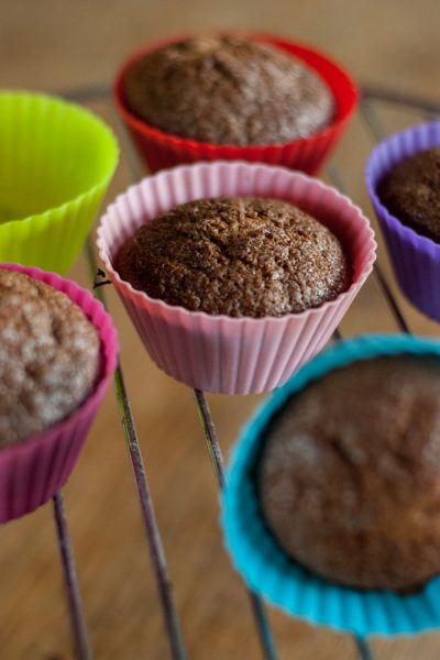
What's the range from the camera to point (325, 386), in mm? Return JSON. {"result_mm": 266}
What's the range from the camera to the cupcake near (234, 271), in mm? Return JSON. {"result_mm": 302}
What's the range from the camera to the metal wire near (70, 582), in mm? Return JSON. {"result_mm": 275}
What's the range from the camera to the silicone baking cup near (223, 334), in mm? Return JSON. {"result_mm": 295}
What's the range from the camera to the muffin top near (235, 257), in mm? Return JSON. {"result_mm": 305}
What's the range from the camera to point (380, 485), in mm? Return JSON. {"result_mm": 254}
